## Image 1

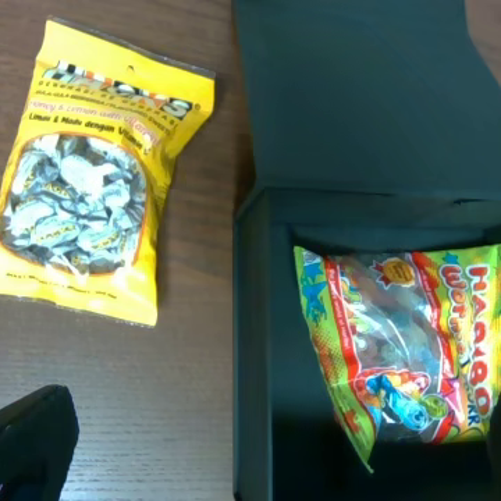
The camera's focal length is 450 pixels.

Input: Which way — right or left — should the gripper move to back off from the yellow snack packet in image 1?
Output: Right.
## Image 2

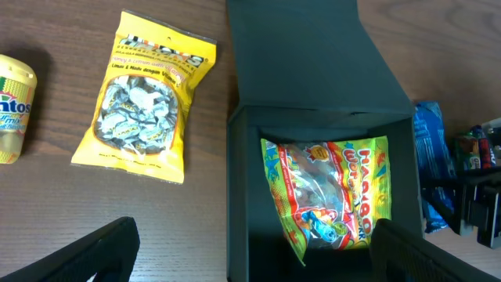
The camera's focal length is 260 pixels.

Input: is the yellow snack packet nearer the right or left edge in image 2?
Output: Left.
